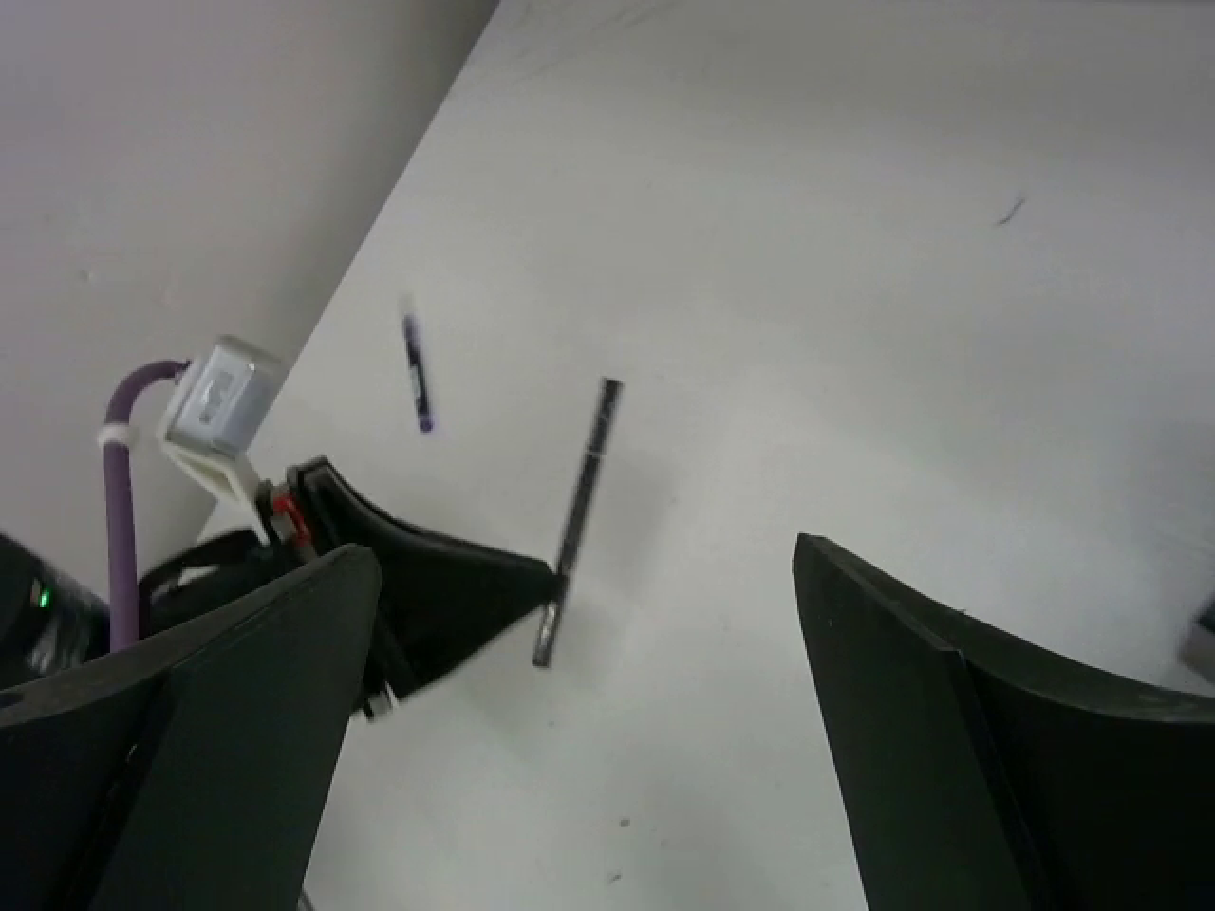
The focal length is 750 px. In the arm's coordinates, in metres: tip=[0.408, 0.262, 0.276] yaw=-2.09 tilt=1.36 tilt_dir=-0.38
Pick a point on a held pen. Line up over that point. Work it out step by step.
Held pen: at (589, 456)
Spot straight below the gripper: (896, 695)
Error right in the image: about -0.161 m
Error up in the image: about 0.158 m
Image right, in the arm's axes = (cos(yaw), sin(yaw)) = (cos(-2.09), sin(-2.09)) = (-0.496, -0.868)
Image up, in the arm's axes = (-sin(yaw), cos(yaw)) = (0.868, -0.496)
Move = error right * image right + error up * image up = -0.161 * (-0.496, -0.868) + 0.158 * (0.868, -0.496) = (0.217, 0.061) m
New position = tip + move = (0.408, 0.262) + (0.217, 0.061) = (0.625, 0.323) m
Length of the move = sqrt(0.217^2 + 0.061^2) = 0.225 m
Lined up before moving (within 0.02 m)? 0.225 >= 0.02, so no
